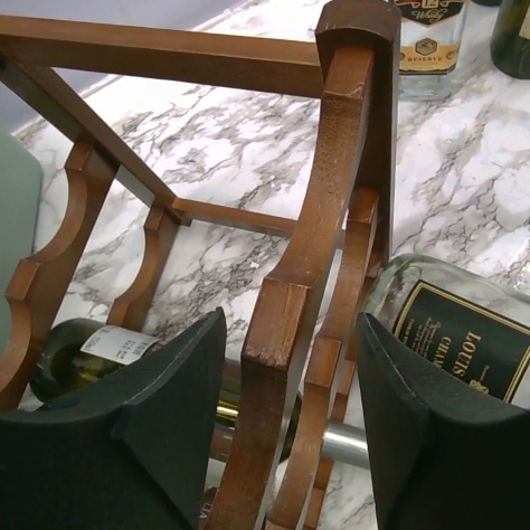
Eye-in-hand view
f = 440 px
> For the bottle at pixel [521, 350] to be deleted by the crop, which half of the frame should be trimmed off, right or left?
right
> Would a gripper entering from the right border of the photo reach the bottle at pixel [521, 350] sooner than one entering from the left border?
yes
